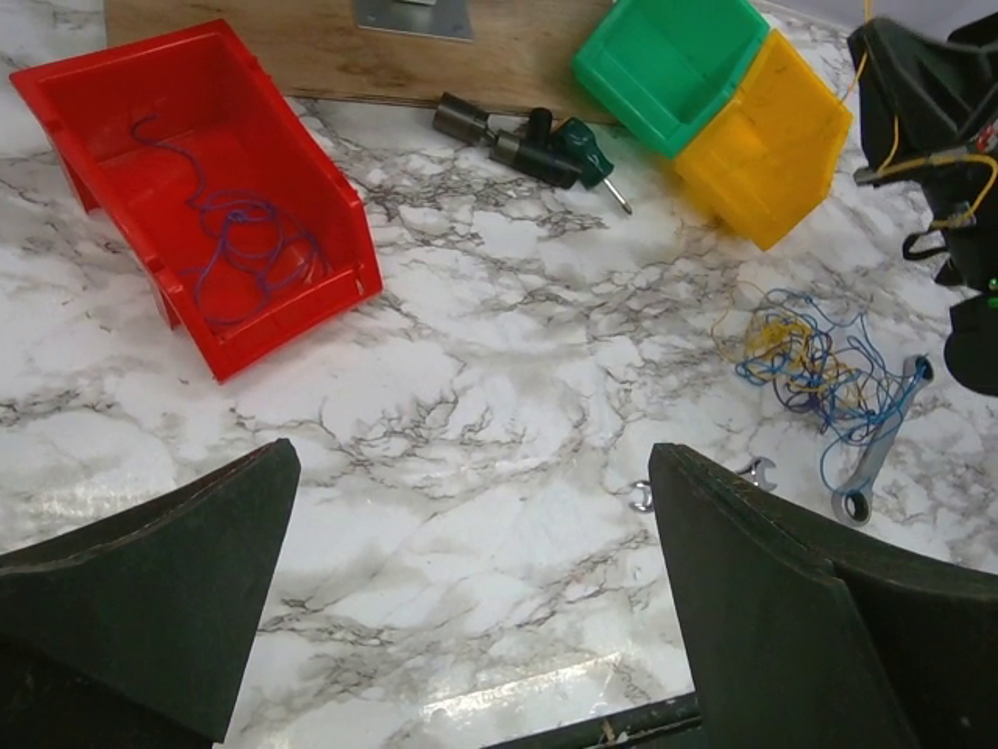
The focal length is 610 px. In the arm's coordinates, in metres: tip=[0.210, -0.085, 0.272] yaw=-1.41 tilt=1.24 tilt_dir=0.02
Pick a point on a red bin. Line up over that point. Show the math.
Red bin: pixel (289, 319)
Where the gripper would land: (337, 541)
Error right in the picture ≈ -0.045 m
Error up in the picture ≈ 0.124 m
Picture right, in the arm's axes = (cos(yaw), sin(yaw)) = (cos(-1.41), sin(-1.41)) = (0.160, -0.987)
Picture up, in the arm's axes = (-sin(yaw), cos(yaw)) = (0.987, 0.160)
Move = error right · picture right + error up · picture up = -0.045 · (0.160, -0.987) + 0.124 · (0.987, 0.160) = (0.115, 0.064) m
New position = tip + move = (0.210, -0.085) + (0.115, 0.064) = (0.325, -0.021) m
Distance to move = √(0.115² + 0.064²) = 0.132 m
Already lined up (within 0.02 m)? 0.132 ≥ 0.02, so no
